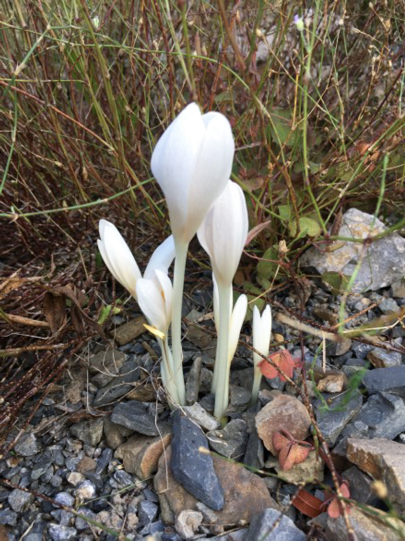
> Could you tell me how long the cluster of white flowers at pixel (217,233) is in the real world? A rough figure will do.
Around 0.15 m long.
> width of the limestone rock at pixel (282,419)? A rough figure will do.
Best guess: 0.03 m.
> How long would the white crocus flower at pixel (189,190) be if I held it up to a ruler? A rough figure will do.
Probably 0.13 m.
> Tell which of the pale green stem at pixel (178,316) and the white petal at pixel (179,163) is physically bigger.
The pale green stem is larger.
> Which is closest to the camera between the pale green stem at pixel (178,316) and the white petal at pixel (179,163)?
The white petal, it seems.
